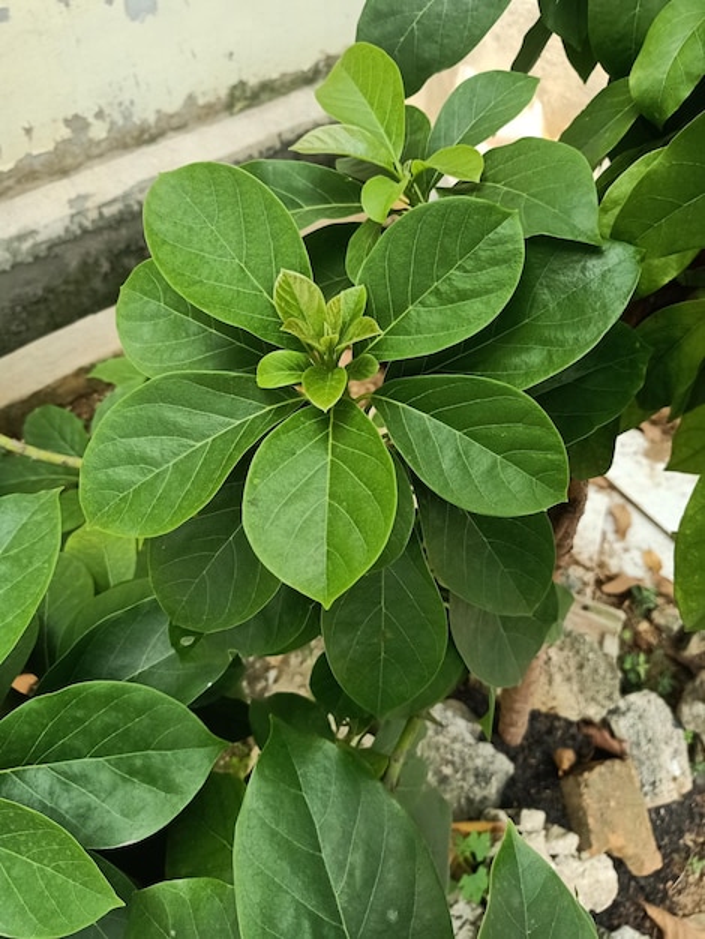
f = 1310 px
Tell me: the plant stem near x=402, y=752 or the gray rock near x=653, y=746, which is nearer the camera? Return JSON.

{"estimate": "plant stem"}

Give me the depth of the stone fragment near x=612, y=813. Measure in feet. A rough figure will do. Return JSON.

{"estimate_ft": 4}

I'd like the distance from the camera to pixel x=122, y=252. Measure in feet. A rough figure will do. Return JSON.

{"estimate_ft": 5}

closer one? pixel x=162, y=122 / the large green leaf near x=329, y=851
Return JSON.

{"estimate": "large green leaf near x=329, y=851"}

